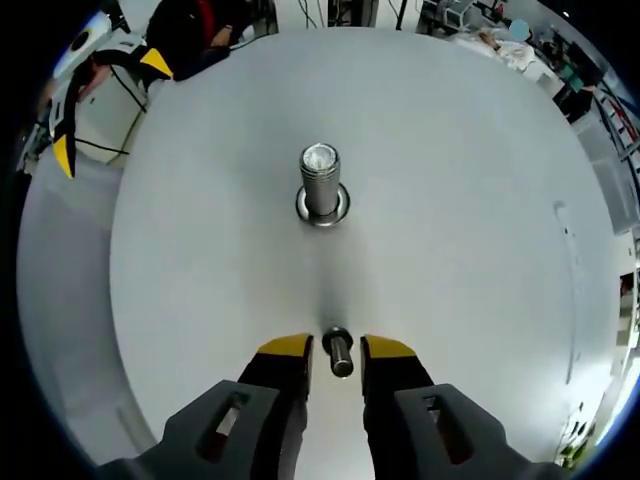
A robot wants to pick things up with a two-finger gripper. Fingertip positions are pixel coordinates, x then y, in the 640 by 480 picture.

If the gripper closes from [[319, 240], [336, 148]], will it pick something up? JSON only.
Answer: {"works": true}

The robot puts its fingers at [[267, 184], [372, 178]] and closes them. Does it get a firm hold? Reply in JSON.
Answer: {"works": true}

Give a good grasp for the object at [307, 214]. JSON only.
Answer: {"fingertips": [[285, 190], [355, 186]]}

